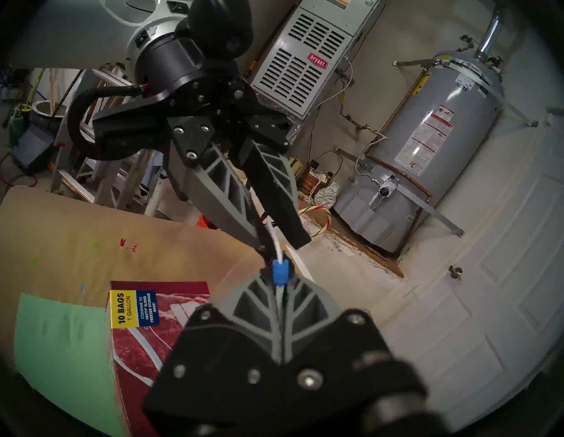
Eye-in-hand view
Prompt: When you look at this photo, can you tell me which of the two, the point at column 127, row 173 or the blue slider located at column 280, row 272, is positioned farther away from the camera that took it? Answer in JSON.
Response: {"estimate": "point at column 127, row 173"}

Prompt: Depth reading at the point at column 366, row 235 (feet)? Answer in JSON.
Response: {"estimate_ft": 4.5}

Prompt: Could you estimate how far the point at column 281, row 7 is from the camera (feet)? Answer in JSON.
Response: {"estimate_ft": 4.3}

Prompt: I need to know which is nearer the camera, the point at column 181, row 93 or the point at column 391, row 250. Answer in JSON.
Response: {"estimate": "point at column 181, row 93"}

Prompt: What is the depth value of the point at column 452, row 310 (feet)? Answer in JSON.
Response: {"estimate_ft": 3.2}

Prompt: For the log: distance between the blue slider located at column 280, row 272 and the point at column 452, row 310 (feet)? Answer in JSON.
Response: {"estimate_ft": 4.4}

